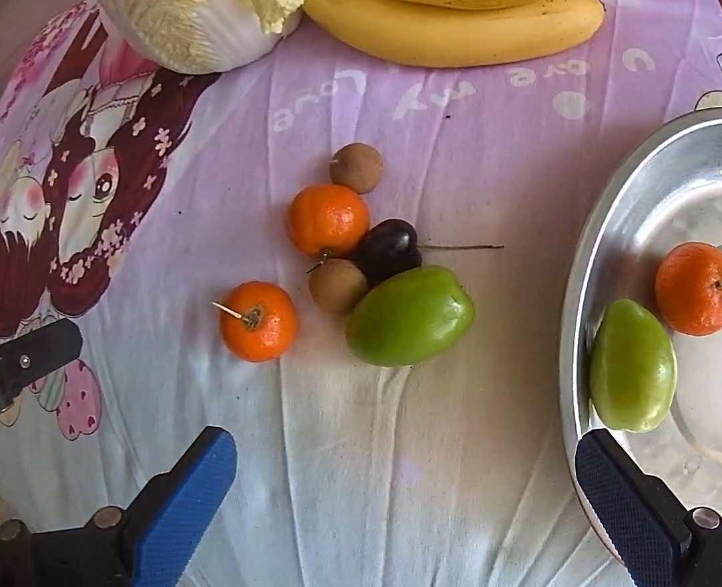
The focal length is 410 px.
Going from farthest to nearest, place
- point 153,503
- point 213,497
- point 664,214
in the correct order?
point 664,214 → point 213,497 → point 153,503

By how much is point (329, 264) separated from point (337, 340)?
0.121ft

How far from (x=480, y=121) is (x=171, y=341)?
20.1 cm

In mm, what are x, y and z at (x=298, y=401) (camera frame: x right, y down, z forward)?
(-31, 51, 191)

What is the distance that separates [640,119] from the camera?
0.513 ft

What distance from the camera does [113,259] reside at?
23.6 cm

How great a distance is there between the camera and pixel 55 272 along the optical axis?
25.9 cm

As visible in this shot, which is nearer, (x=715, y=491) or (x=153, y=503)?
(x=153, y=503)

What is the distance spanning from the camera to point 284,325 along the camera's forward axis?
180 millimetres

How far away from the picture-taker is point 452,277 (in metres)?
0.16

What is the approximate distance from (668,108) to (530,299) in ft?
0.43

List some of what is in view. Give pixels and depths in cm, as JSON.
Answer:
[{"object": "cartoon-print cloth", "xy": [395, 507], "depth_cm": 17.1}]

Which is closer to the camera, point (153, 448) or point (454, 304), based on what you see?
point (454, 304)

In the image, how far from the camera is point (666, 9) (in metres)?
0.16

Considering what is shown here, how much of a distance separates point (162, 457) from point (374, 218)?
7.15 inches

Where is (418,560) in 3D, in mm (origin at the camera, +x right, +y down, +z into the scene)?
(24, 127, 164)

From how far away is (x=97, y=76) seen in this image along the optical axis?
26.9 centimetres

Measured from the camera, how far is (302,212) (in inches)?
6.65
